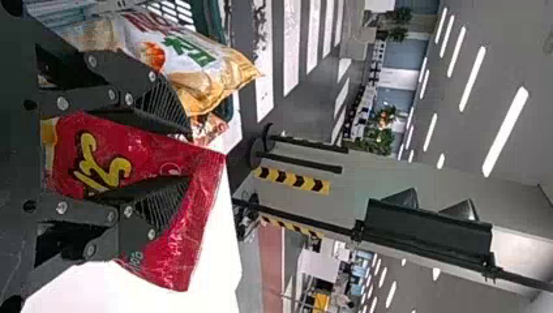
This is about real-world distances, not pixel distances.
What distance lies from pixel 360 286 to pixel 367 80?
35.331 ft

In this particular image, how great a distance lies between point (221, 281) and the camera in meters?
0.94

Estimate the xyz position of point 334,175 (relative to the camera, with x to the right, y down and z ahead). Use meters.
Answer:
(0.600, 0.210, 2.937)

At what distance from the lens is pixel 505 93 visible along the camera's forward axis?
3.90 m

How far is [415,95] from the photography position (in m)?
13.54

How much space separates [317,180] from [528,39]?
3.39m

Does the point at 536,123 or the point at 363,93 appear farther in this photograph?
the point at 363,93

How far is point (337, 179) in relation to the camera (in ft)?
9.46

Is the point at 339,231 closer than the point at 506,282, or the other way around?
the point at 339,231

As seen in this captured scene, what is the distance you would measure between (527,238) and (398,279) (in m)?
7.00

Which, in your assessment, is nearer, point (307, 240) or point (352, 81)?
point (307, 240)

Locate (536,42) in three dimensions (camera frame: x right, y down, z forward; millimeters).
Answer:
(3105, -1350, 3356)

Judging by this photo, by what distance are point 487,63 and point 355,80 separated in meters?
5.72

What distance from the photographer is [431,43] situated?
12.34 meters

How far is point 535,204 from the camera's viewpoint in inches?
97.79

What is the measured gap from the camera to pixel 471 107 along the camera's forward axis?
523.7cm

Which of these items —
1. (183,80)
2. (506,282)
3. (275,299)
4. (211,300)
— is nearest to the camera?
(183,80)

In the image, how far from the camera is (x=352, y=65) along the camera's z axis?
8.93 m

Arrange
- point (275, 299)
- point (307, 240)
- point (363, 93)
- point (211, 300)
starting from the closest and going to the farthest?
point (211, 300) → point (275, 299) → point (307, 240) → point (363, 93)

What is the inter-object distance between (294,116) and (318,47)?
1307 mm

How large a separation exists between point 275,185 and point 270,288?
2.58 metres

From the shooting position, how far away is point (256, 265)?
3.72m

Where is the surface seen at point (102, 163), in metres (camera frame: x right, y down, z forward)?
(-0.154, 0.008, 0.249)
